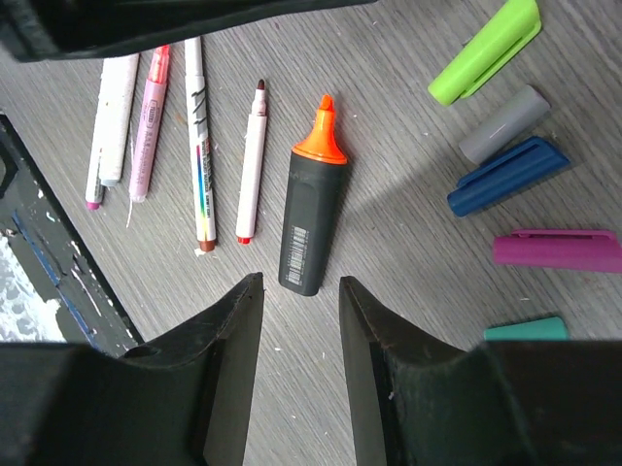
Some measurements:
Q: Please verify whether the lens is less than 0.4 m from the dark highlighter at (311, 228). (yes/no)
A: Yes
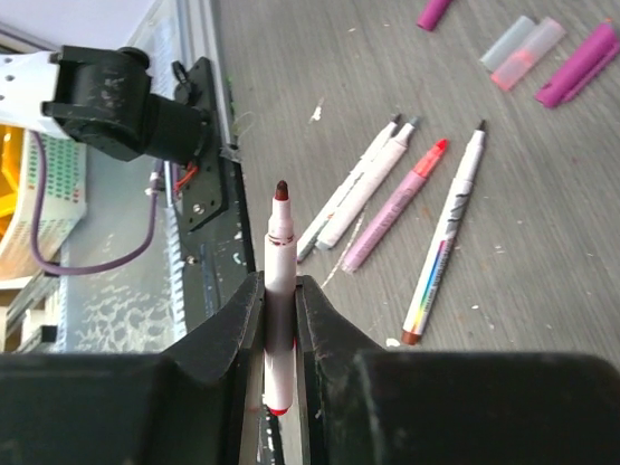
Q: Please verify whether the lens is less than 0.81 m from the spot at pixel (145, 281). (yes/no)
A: Yes
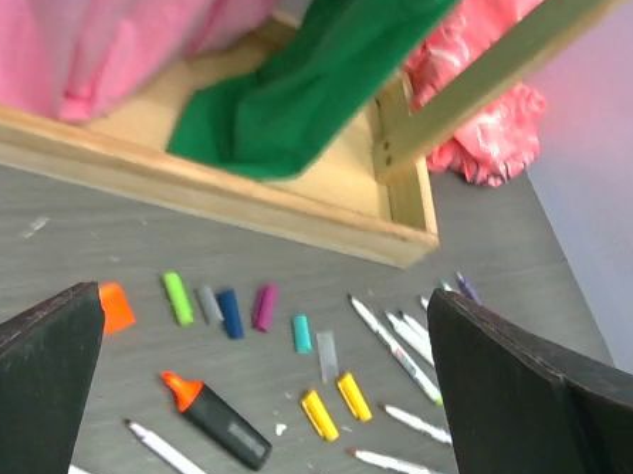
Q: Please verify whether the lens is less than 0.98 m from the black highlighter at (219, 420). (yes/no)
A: Yes
